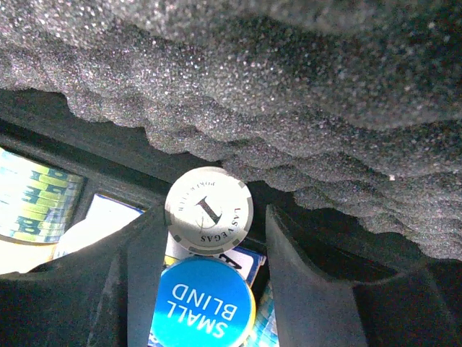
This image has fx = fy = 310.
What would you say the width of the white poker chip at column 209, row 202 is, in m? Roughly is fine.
roughly 0.04 m

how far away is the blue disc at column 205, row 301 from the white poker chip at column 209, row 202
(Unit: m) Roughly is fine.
I'd say 0.05 m.

